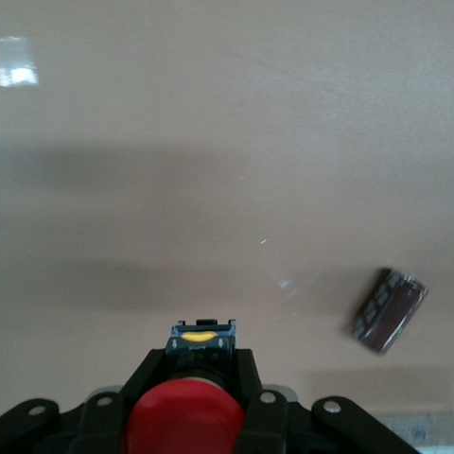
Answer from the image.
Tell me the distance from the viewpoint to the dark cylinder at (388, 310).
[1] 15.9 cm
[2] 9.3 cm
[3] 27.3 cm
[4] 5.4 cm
[3]

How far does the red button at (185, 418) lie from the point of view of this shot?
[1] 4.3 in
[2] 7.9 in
[1]

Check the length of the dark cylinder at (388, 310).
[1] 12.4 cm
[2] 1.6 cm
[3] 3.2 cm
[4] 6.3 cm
[4]

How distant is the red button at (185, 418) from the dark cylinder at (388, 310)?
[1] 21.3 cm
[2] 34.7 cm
[1]

